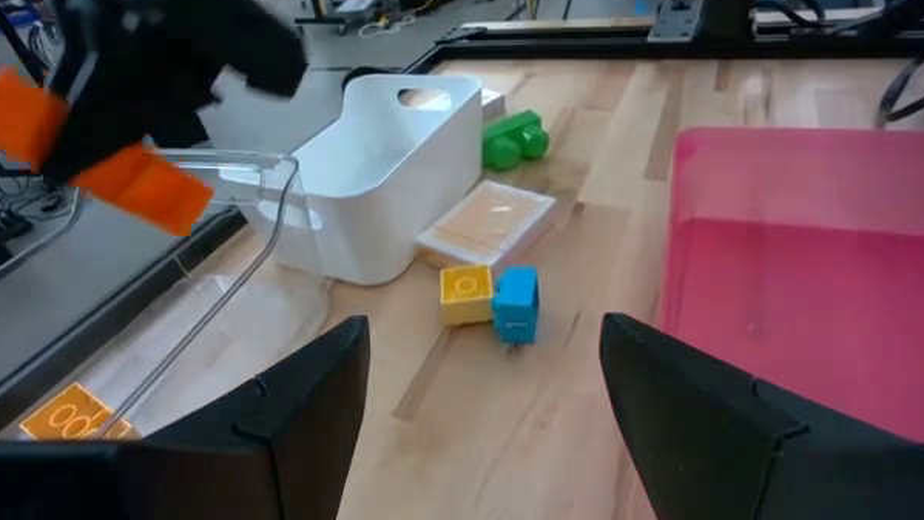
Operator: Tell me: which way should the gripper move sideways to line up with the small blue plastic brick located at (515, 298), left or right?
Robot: right
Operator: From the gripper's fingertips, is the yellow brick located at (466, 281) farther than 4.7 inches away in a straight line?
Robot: Yes.
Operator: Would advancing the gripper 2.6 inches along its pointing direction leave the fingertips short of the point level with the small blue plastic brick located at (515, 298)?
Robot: Yes.
